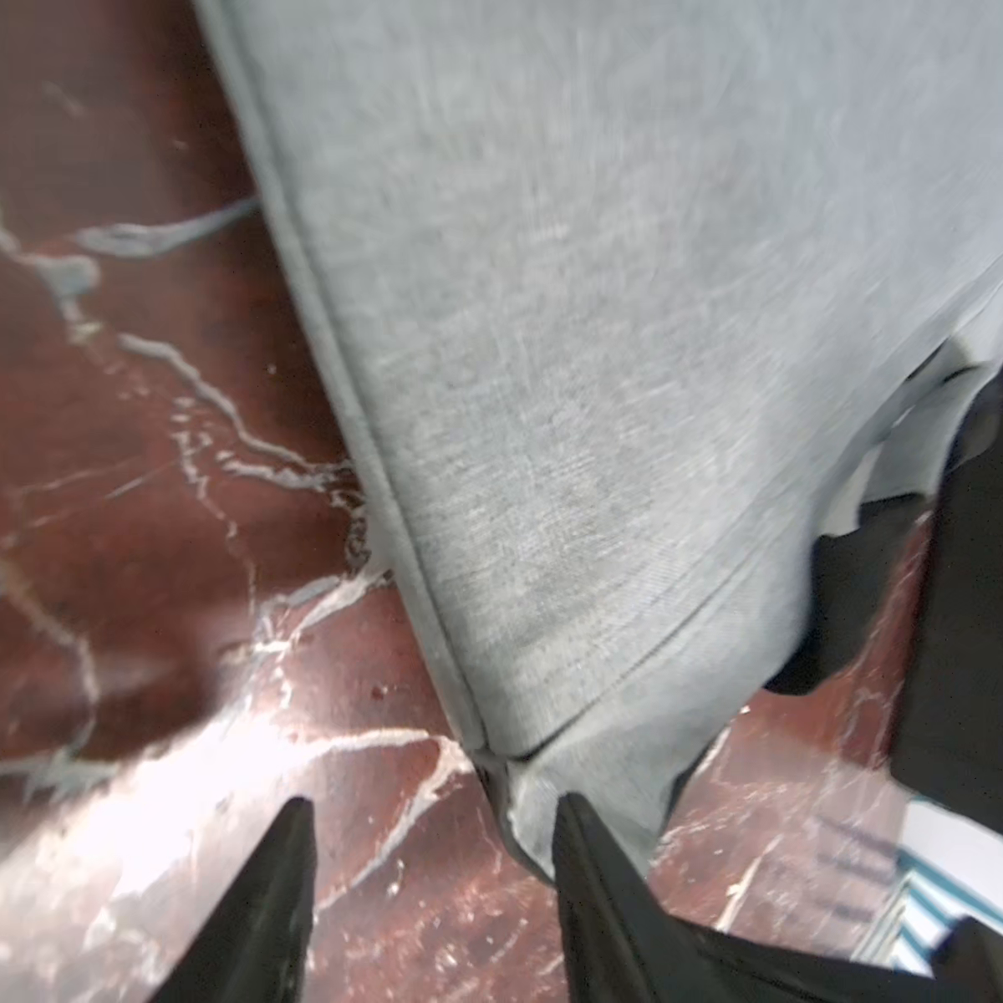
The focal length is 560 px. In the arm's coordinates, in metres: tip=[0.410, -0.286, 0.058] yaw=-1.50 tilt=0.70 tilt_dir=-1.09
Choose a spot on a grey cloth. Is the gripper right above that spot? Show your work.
Grey cloth: at (639, 231)
Going straight down, the gripper lands at: (333, 717)
Offset right in the picture ≈ 0.042 m
Offset up in the picture ≈ 0.091 m
Picture right, in the arm's axes = (cos(yaw), sin(yaw)) = (cos(-1.50), sin(-1.50)) = (0.071, -0.997)
Picture up, in the arm's axes = (-sin(yaw), cos(yaw)) = (0.997, 0.071)
Move = offset right × picture right + offset up × picture up = 0.042 × (0.071, -0.997) + 0.091 × (0.997, 0.071) = (0.094, -0.035) m
Goal = tip + move = (0.410, -0.286) + (0.094, -0.035) = (0.504, -0.321) m
Length of the move = √(0.094² + (-0.035)²) = 0.100 m
Lined up (within 0.02 m)? 0.100 ≥ 0.02, so no
